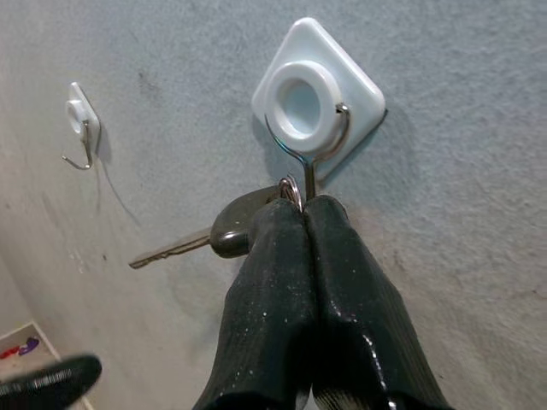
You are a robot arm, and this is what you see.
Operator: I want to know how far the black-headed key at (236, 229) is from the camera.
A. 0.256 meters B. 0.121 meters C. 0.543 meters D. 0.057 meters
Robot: B. 0.121 meters
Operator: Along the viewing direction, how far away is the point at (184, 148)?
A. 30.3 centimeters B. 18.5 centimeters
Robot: B. 18.5 centimeters
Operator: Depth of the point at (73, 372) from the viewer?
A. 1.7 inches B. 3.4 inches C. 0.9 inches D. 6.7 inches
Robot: D. 6.7 inches
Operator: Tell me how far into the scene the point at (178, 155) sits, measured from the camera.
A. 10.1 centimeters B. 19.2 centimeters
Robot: B. 19.2 centimeters
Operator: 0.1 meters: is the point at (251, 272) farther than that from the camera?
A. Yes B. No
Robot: B. No
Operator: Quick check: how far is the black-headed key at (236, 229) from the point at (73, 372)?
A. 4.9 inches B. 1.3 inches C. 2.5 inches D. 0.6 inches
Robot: A. 4.9 inches
